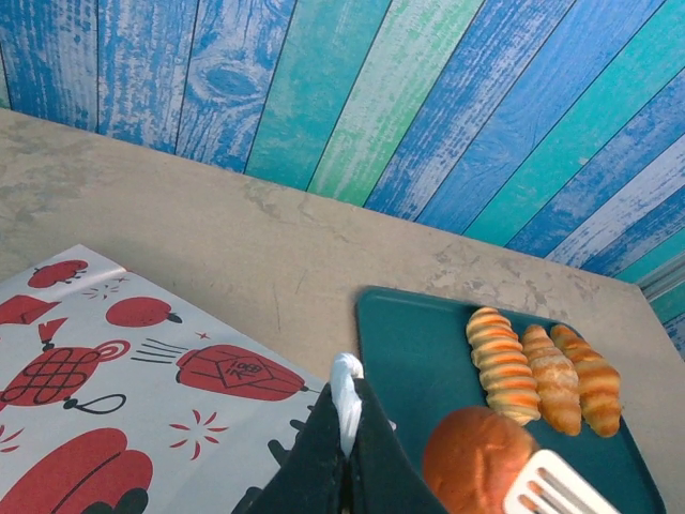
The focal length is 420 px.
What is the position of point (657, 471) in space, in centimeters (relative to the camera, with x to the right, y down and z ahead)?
(40.8, 27.9, 53.8)

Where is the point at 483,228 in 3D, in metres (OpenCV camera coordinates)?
(0.238, -0.049, 0.717)

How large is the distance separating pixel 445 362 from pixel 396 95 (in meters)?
0.34

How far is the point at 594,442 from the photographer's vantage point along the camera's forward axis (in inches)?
20.39

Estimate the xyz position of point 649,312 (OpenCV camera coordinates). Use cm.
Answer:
(57.9, 10.4, 78.5)

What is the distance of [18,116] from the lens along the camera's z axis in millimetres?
485

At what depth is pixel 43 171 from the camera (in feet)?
1.48

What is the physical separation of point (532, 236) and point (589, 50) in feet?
1.06

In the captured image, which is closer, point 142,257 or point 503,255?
point 142,257

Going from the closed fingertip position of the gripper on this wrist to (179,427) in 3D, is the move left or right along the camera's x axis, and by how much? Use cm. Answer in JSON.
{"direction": "left", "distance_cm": 8.3}

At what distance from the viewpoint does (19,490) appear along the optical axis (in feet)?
0.58

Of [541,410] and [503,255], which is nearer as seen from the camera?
[541,410]

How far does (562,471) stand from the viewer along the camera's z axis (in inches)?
11.42

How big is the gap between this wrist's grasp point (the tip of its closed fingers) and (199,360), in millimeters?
179

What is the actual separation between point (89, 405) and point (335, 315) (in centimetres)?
30.0

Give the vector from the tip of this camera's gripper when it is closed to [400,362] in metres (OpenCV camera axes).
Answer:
(0.064, 0.086, 0.381)

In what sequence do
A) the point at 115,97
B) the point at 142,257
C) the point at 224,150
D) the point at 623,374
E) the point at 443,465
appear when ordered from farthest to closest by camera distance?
the point at 623,374
the point at 224,150
the point at 115,97
the point at 142,257
the point at 443,465

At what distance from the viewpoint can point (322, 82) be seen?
51.1 centimetres

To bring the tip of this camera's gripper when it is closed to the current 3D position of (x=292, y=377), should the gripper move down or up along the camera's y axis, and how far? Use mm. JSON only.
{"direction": "down", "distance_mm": 38}

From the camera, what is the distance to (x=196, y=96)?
51.2 centimetres

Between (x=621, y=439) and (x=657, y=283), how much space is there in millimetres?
450

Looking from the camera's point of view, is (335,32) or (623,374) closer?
(335,32)

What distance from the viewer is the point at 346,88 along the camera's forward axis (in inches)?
20.37

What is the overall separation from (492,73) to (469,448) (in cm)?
43.2

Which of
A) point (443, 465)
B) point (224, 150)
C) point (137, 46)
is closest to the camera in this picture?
point (443, 465)

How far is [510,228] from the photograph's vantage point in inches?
28.41

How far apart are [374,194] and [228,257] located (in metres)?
0.26
